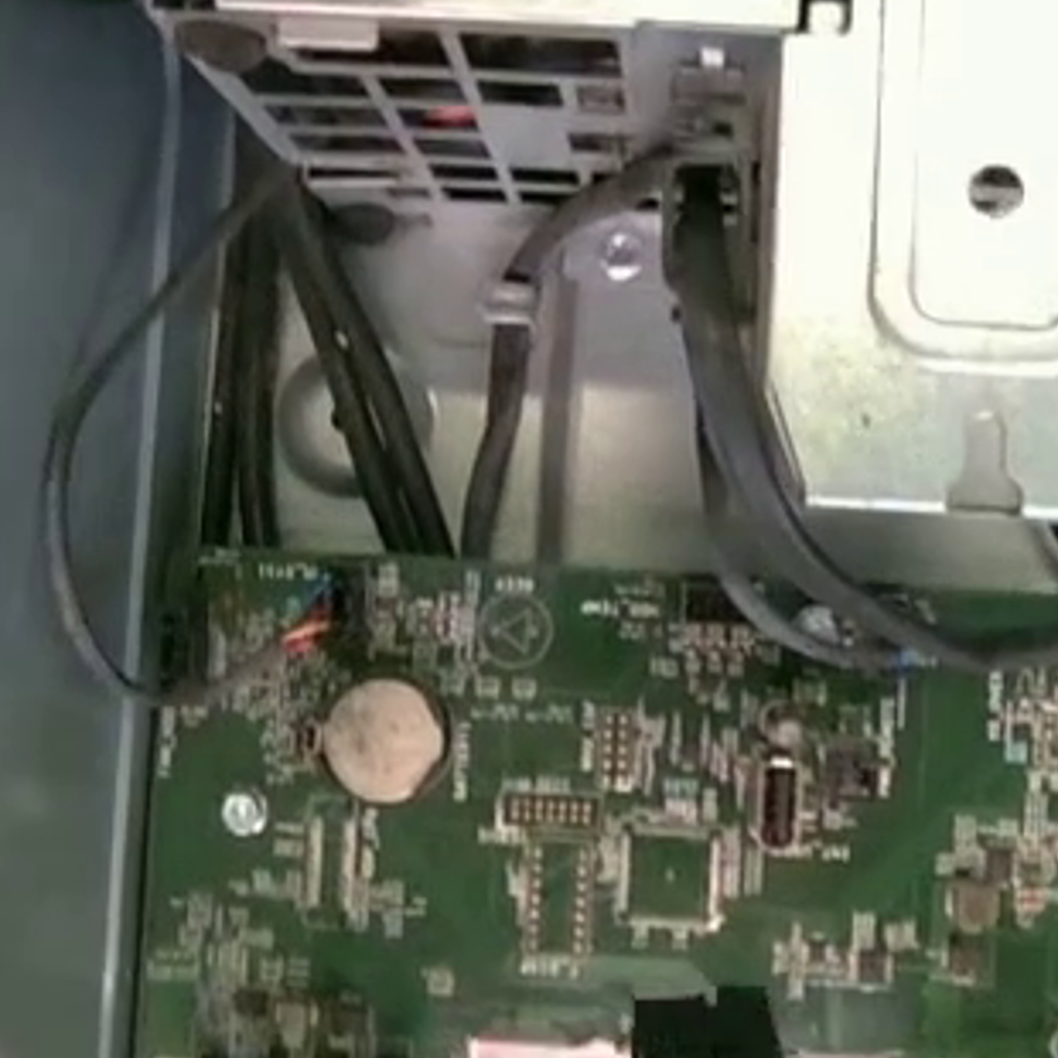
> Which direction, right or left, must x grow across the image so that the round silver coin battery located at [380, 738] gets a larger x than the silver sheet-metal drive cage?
Left.
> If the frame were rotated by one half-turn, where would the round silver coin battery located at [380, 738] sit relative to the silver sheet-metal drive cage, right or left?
Right.
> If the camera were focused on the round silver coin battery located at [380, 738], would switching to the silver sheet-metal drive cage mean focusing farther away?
No.
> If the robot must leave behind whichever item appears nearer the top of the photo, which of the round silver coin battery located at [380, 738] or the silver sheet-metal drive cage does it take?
The round silver coin battery.
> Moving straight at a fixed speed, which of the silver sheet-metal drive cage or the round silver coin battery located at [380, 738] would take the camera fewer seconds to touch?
The silver sheet-metal drive cage.
